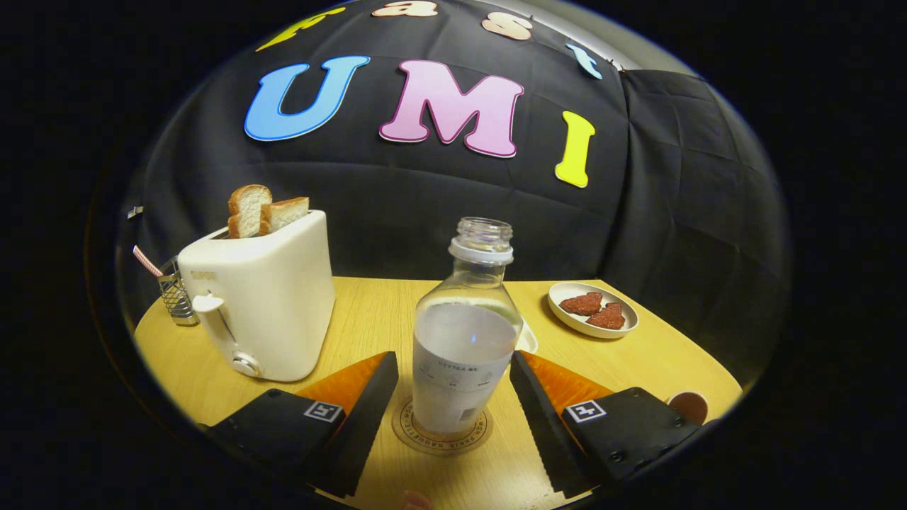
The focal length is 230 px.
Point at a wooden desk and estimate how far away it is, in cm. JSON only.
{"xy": [375, 312], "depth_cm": 32.5}
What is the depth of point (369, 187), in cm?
43.5
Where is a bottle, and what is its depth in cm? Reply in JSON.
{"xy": [464, 340], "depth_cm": 10.0}
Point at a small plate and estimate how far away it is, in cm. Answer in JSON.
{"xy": [588, 328], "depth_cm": 32.0}
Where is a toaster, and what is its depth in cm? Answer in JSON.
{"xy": [266, 304], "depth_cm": 12.5}
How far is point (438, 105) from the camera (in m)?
0.408
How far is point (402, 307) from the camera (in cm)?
35.1
